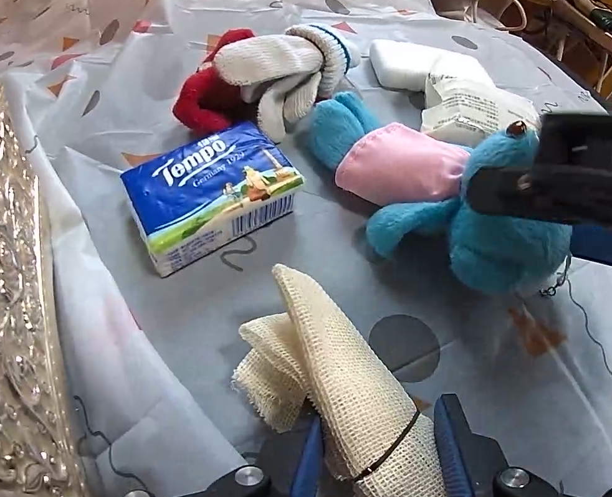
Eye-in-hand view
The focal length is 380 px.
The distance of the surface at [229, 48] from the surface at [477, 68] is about 22 cm.
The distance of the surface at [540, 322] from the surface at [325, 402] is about 13 cm.
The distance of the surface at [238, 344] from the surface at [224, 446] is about 5 cm.
